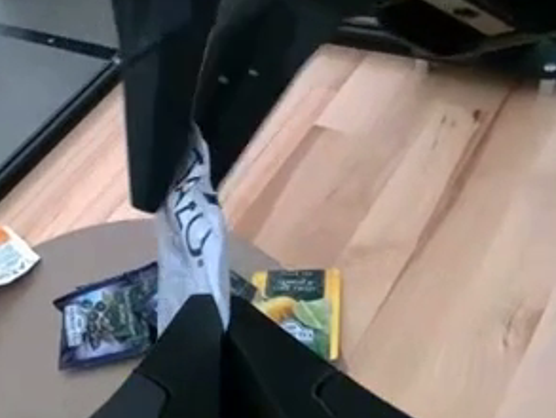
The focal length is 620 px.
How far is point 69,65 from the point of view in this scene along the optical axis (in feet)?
7.614

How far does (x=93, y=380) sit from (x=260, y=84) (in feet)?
1.200

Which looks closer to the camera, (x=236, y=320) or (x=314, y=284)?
(x=236, y=320)

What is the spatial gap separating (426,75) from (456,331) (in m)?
0.273

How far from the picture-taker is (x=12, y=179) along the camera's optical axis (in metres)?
0.603

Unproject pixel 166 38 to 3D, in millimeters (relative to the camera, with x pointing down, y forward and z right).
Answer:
(-35, 126, -23)

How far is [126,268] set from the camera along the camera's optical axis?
1.669 feet

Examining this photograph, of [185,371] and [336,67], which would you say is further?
[336,67]

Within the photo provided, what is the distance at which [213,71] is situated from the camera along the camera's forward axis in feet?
0.484

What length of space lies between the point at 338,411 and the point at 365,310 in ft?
1.290

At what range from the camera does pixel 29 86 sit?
7.449ft

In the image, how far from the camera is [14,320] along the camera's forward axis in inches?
19.28

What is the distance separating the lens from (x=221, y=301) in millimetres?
99

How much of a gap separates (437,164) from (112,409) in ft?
1.632

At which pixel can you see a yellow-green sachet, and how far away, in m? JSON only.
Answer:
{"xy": [296, 301], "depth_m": 0.461}

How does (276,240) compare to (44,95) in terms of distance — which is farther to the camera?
(44,95)

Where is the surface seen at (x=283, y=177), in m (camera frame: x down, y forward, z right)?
(-0.028, 0.554, 0.003)

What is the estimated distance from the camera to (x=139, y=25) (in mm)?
137

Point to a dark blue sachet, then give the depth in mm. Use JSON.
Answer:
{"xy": [107, 316], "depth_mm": 457}
